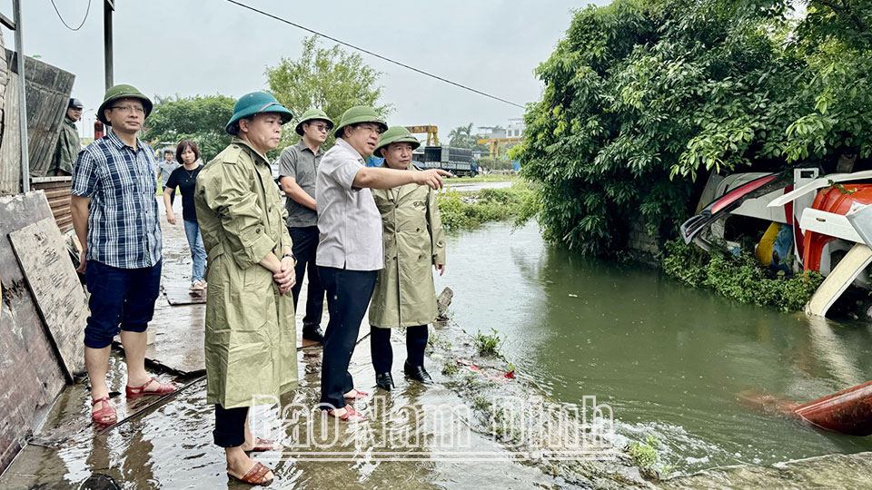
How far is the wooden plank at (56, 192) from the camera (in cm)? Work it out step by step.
Endpoints: (39, 188), (70, 188)
True span ≈ 30.7 cm
Span in the image = 70 - 39 = 31 px
Focal length ≈ 580 px
Depth = focal length * true span / span in the image = 580 * 30.7 / 31 = 574.4 cm
